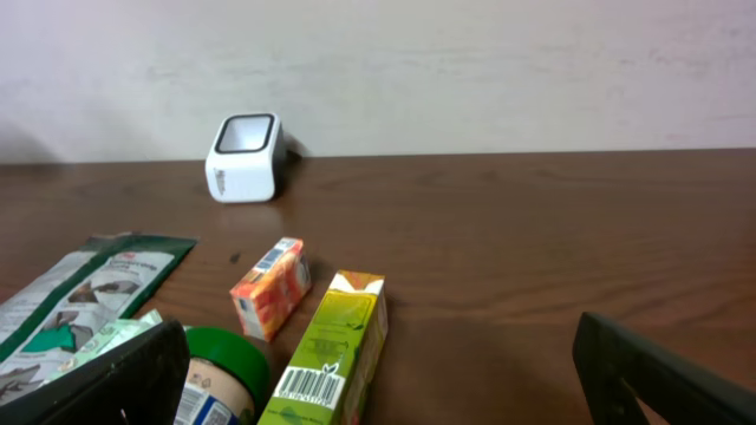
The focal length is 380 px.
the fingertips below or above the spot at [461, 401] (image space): above
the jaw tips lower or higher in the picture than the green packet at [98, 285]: lower
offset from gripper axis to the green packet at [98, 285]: left by 260 mm, down by 140 mm
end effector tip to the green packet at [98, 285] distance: 368 mm
